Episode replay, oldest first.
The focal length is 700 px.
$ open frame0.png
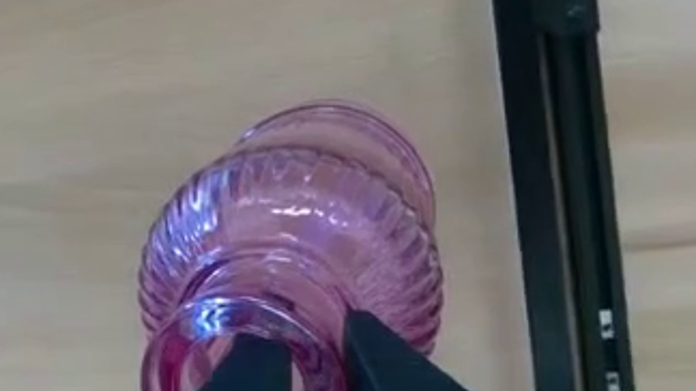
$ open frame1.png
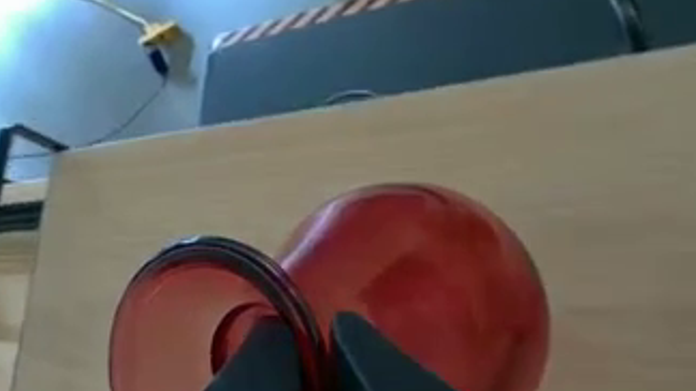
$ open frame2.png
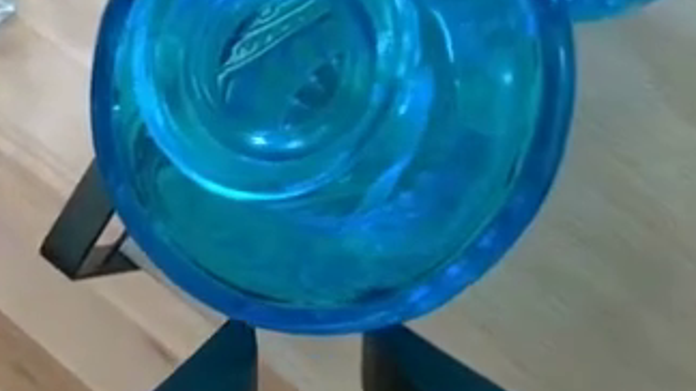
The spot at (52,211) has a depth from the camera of 347 millimeters.
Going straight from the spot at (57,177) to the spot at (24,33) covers 80 millimeters.
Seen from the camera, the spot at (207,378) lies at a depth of 79 millimeters.
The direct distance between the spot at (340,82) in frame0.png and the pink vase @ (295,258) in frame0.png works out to 141 millimeters.
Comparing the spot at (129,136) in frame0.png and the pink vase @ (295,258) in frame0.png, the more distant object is the spot at (129,136) in frame0.png.
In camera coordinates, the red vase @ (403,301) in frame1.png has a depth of 133 millimeters.
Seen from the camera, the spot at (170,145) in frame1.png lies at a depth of 309 millimeters.
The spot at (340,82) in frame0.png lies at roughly 246 millimeters from the camera.
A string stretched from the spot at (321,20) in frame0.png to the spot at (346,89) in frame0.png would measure 25 millimeters.
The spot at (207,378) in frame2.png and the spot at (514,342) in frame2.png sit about 105 millimeters from each other.
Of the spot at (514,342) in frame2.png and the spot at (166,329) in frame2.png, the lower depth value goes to the spot at (514,342) in frame2.png.
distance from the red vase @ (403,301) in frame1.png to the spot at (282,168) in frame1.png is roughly 152 millimeters
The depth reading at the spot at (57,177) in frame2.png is 348 millimeters.
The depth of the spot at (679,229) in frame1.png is 210 millimeters.
